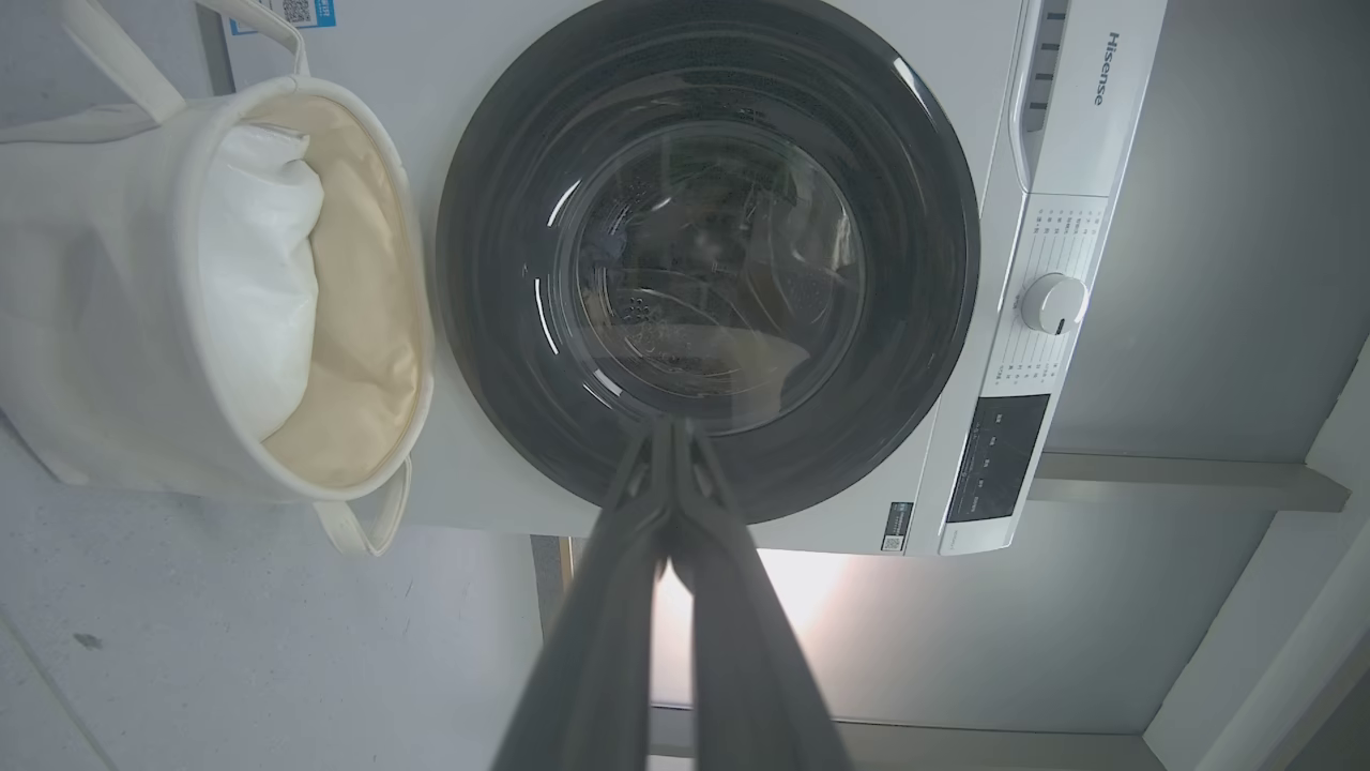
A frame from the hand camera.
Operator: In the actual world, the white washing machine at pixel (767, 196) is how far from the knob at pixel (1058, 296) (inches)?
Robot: They're about 10.4 inches apart.
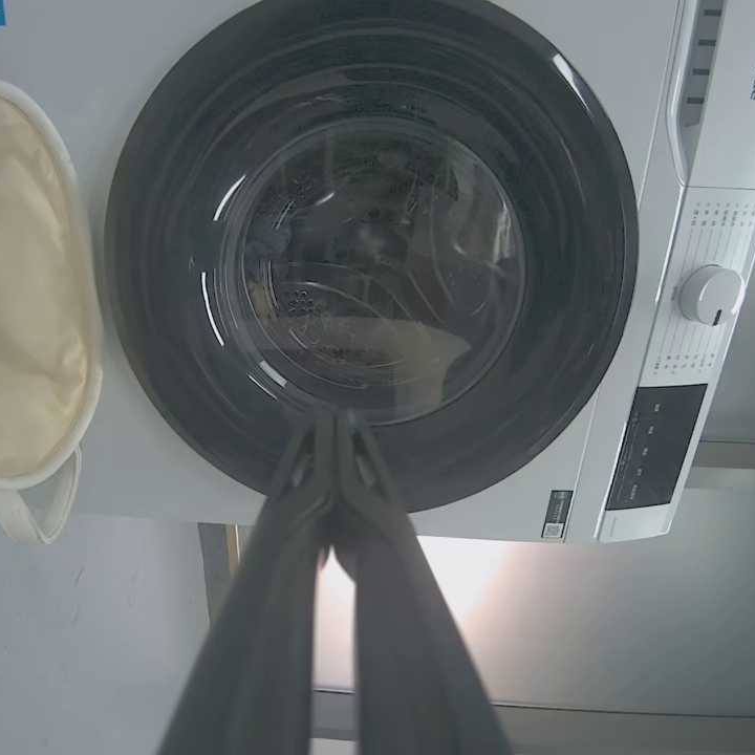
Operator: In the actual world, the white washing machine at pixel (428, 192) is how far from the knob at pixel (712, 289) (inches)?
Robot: They're about 10.4 inches apart.
